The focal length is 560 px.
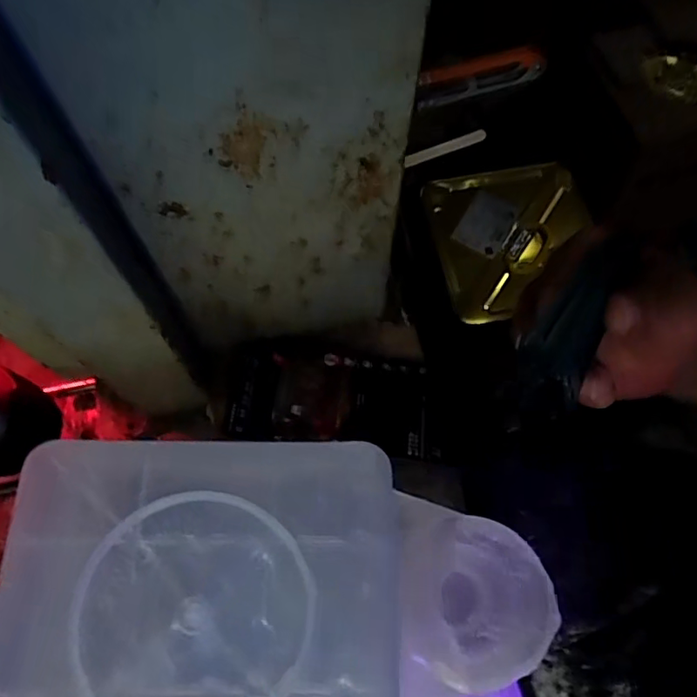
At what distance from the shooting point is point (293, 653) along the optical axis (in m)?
0.202

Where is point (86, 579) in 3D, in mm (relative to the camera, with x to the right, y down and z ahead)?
(-97, 86, 206)

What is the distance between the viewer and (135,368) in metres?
0.322

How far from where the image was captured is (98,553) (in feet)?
0.688

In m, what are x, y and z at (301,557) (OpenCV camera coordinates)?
(-0.018, 0.080, 0.214)

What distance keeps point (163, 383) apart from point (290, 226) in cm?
13.2

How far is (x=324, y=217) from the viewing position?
298 mm

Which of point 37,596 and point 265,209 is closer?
point 37,596

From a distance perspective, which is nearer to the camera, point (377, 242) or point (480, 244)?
point (377, 242)

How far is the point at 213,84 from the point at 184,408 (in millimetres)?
234

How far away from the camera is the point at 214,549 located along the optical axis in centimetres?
21.5

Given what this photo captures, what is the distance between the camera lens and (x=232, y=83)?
0.680ft

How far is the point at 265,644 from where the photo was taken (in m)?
0.204

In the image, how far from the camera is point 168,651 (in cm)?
20.2

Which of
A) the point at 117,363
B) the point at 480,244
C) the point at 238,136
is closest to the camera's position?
the point at 238,136

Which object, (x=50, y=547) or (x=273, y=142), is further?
(x=273, y=142)

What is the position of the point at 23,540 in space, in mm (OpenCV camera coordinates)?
(-123, 73, 211)

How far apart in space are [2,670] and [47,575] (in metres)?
0.032

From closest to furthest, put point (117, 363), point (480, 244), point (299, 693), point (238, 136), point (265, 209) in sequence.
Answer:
point (299, 693) → point (238, 136) → point (265, 209) → point (117, 363) → point (480, 244)

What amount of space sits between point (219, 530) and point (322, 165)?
167mm

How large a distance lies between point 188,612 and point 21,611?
59mm

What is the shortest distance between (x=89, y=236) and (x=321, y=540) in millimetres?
148

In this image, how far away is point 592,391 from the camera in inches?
9.67
